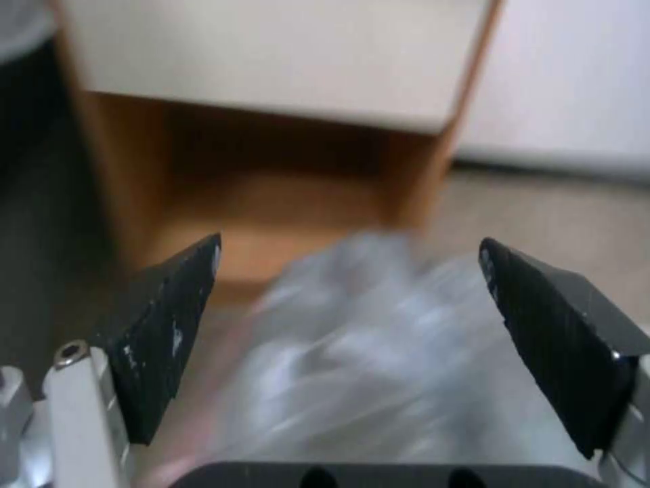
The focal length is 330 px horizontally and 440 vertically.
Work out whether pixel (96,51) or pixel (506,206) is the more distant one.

pixel (506,206)

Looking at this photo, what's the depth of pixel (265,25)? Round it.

~0.28 m

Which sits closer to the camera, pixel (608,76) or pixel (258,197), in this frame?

pixel (258,197)

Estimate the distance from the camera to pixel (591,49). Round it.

~0.67 m

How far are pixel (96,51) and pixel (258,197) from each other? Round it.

~0.29 m

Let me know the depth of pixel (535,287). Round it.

~0.09 m

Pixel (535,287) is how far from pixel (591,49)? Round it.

~0.81 m

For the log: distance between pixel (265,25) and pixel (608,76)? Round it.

~0.79 m

